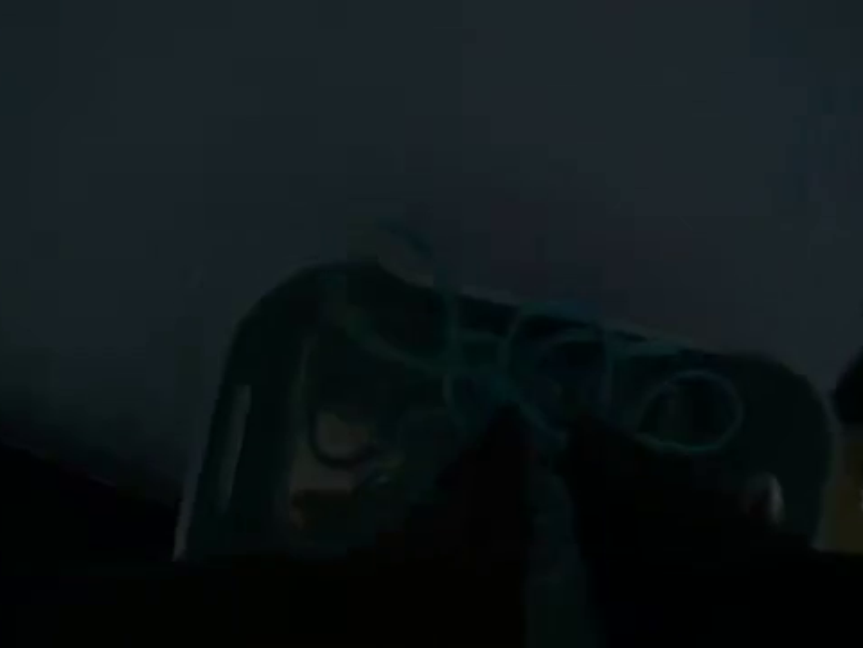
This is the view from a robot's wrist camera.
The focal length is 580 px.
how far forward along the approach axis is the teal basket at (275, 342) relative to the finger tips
~2.3 inches
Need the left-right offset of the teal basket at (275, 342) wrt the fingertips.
2.9 inches to the left
